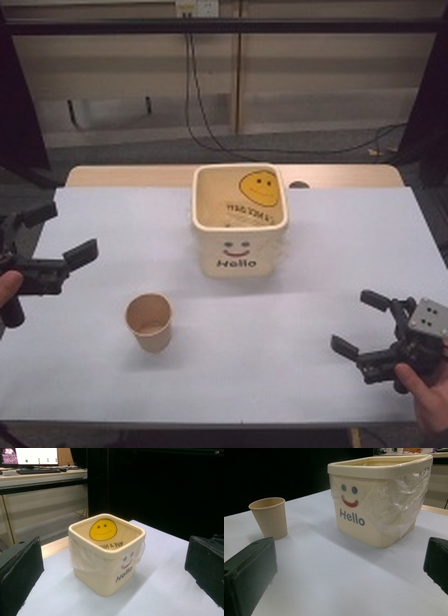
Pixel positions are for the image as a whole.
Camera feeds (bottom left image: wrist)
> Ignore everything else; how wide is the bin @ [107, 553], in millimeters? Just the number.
204
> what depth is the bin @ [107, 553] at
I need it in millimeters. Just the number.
303
